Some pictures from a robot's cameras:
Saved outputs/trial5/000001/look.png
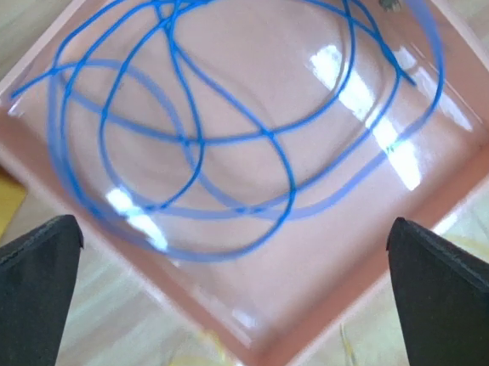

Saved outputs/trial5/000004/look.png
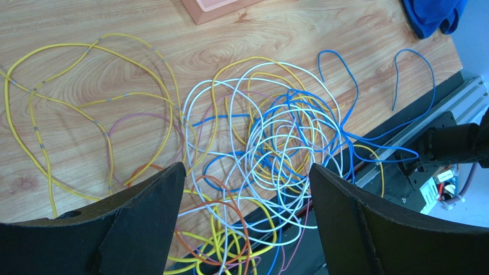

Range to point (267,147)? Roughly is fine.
It's about 28 cm away.

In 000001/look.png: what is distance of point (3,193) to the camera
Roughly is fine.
Roughly 26 cm from the viewpoint.

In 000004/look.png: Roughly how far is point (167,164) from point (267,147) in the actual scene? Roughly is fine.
Close to 11 cm.

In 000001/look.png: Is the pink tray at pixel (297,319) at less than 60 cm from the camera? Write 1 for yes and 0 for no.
1

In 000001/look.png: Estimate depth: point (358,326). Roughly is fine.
Roughly 29 cm from the viewpoint.

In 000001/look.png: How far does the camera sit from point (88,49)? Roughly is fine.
That's 26 cm.

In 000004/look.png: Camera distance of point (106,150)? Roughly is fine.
Roughly 21 cm.

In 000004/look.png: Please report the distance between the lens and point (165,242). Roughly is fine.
11 cm, roughly.

